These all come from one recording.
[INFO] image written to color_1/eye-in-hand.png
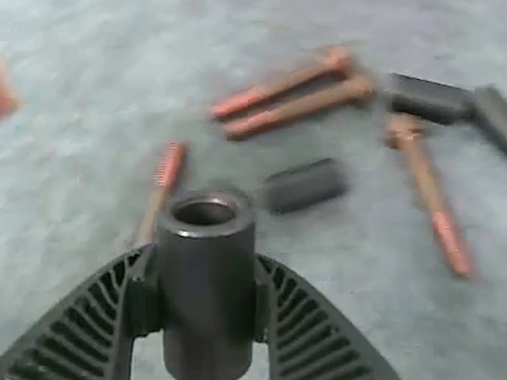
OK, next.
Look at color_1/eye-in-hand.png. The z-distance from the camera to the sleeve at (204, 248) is 113 millimeters.
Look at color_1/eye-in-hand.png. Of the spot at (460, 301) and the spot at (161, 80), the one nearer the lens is the spot at (460, 301).
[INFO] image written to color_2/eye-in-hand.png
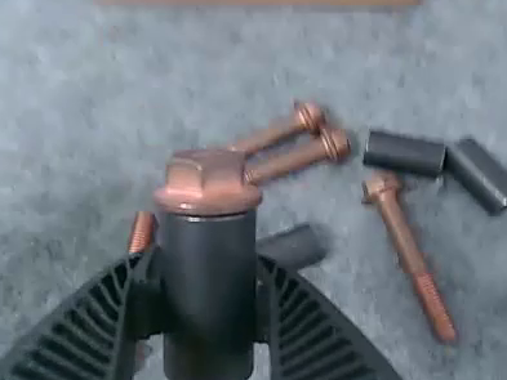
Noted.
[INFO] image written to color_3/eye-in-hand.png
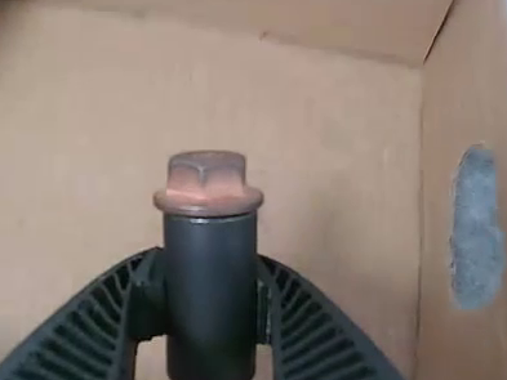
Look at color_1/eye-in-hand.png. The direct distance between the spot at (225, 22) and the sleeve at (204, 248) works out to 235 millimeters.
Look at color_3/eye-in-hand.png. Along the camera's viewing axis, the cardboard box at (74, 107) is 216 millimeters out.
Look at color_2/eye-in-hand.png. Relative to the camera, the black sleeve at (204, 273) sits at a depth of 116 millimeters.
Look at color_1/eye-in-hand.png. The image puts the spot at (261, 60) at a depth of 309 millimeters.
